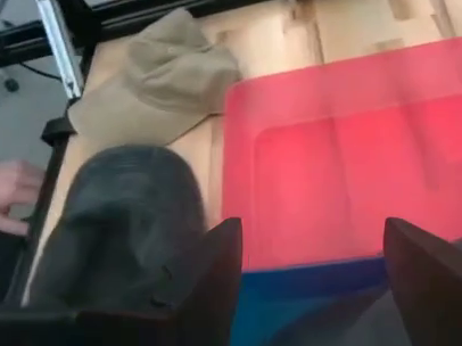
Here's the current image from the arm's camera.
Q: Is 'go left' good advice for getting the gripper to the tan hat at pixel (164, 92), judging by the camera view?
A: yes
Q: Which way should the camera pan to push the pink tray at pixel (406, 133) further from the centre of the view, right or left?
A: left
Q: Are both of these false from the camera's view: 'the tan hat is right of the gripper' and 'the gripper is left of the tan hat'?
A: yes
